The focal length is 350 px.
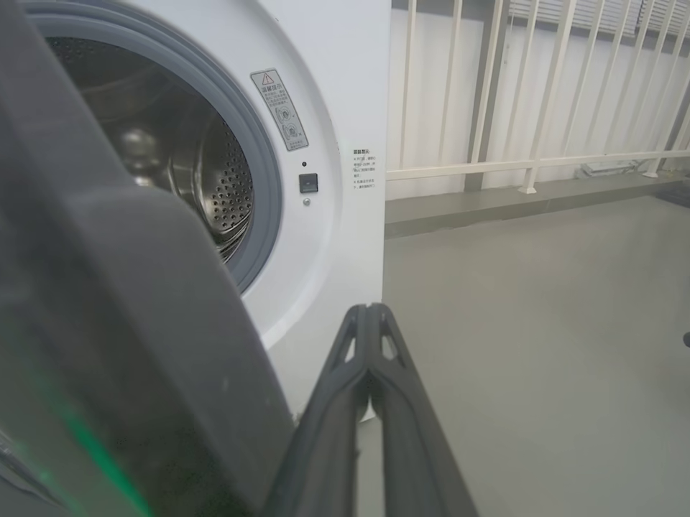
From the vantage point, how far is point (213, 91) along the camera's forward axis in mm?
328

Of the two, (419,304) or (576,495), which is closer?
(576,495)

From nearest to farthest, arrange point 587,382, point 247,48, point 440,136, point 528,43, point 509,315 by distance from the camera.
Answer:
point 247,48 < point 587,382 < point 509,315 < point 528,43 < point 440,136

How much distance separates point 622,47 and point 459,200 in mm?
858

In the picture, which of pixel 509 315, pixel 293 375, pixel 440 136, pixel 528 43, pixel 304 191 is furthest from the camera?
pixel 440 136

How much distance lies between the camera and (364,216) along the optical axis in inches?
17.12

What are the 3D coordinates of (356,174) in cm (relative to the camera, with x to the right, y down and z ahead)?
(1.2, -9.5, 40.6)

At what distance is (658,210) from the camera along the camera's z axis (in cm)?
161.3

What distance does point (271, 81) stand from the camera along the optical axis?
0.343 m

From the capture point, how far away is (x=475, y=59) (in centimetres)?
120.5

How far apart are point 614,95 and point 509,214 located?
65.4 cm

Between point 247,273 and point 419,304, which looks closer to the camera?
point 247,273

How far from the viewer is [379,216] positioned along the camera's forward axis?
1.452ft

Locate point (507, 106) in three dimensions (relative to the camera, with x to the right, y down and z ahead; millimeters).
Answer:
(637, -602, 1344)

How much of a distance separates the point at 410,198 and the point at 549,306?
0.834m

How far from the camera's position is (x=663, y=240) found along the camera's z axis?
1.312 metres

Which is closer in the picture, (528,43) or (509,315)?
(509,315)

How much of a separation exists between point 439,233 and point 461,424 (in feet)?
3.031

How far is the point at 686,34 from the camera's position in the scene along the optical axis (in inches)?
49.29

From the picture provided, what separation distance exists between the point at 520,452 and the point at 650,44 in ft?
5.403

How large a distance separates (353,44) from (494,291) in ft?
2.901

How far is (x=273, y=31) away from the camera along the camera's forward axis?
0.319 m

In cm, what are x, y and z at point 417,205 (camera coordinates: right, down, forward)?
(31.6, -23.1, 154.4)
